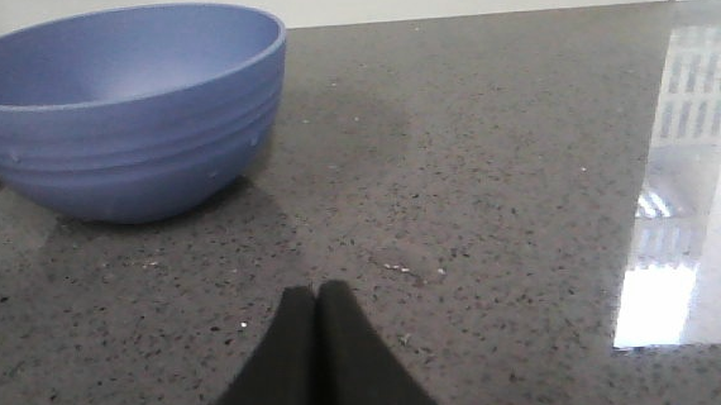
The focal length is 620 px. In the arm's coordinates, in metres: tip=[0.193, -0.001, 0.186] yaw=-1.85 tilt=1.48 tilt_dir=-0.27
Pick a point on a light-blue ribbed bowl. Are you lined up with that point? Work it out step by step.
Light-blue ribbed bowl: pixel (122, 112)
Going straight down, the gripper lands: below the picture
Gap right in the picture: about -0.067 m
Gap up in the picture: about 0.111 m
Picture right, in the arm's axes = (cos(yaw), sin(yaw)) = (cos(-1.85), sin(-1.85)) = (-0.276, -0.961)
Picture up, in the arm's axes = (-sin(yaw), cos(yaw)) = (0.961, -0.276)
Move = gap right * picture right + gap up * picture up = -0.067 * (-0.276, -0.961) + 0.111 * (0.961, -0.276) = (0.125, 0.034) m
New position = tip + move = (0.193, -0.001) + (0.125, 0.034) = (0.318, 0.033) m
Distance to move = sqrt(0.125^2 + 0.034^2) = 0.130 m
Lined up (within 0.02 m)? 0.130 >= 0.02, so no
